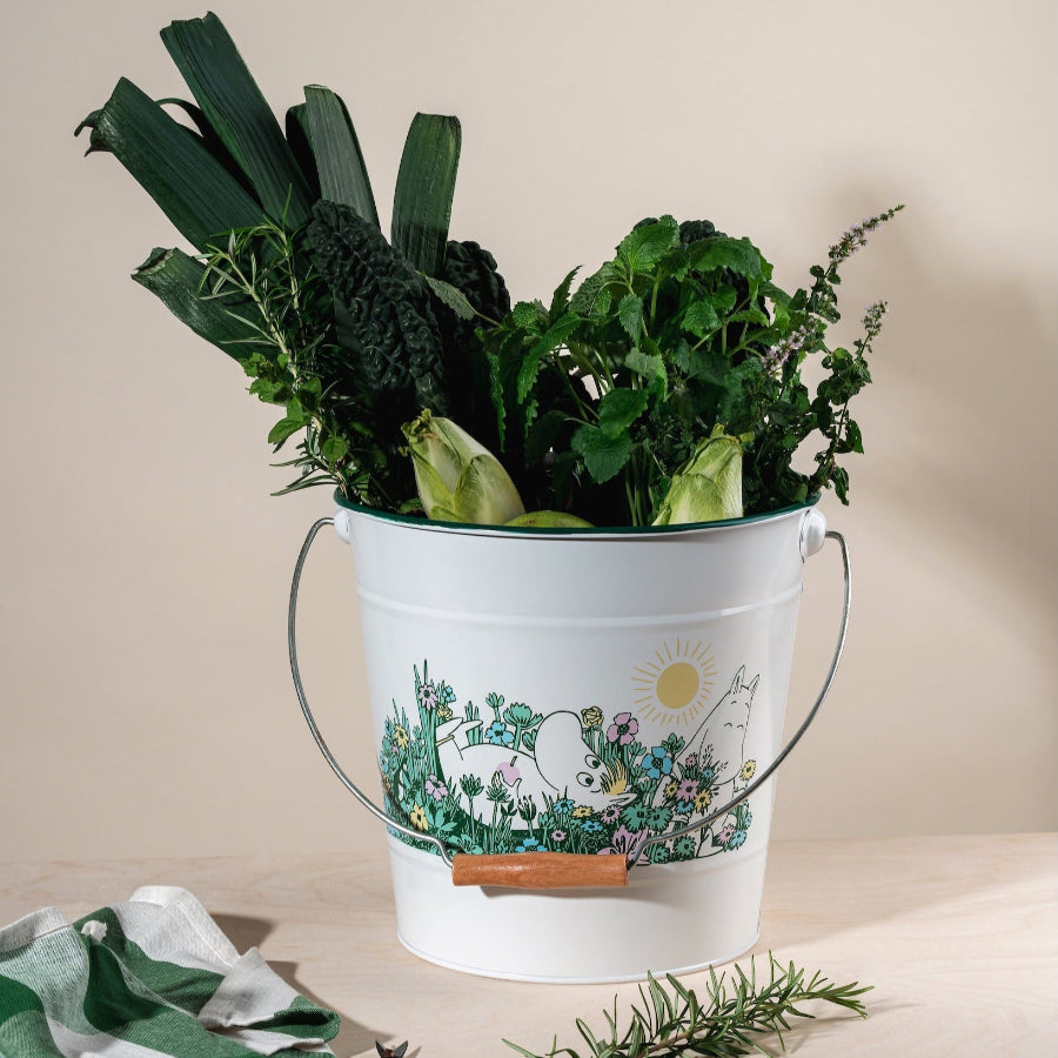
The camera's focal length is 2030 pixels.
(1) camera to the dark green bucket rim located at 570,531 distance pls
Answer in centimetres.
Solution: 100.7 centimetres
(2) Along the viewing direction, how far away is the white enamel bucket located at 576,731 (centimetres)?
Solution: 103.8 centimetres
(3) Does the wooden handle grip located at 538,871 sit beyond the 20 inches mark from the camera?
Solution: Yep
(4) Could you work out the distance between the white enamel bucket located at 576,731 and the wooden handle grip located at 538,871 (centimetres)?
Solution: 7.6 centimetres
